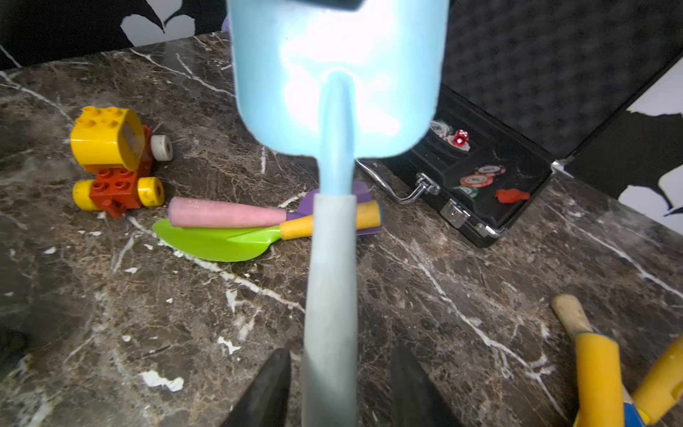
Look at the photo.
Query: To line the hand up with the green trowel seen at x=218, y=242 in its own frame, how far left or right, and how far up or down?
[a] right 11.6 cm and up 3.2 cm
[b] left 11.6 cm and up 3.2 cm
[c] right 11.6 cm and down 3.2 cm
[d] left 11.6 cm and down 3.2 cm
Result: [d] left 11.6 cm and down 3.2 cm
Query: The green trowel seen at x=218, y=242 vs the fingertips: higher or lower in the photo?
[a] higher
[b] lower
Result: [a] higher
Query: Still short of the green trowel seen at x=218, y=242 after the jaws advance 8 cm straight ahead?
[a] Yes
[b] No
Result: [a] Yes
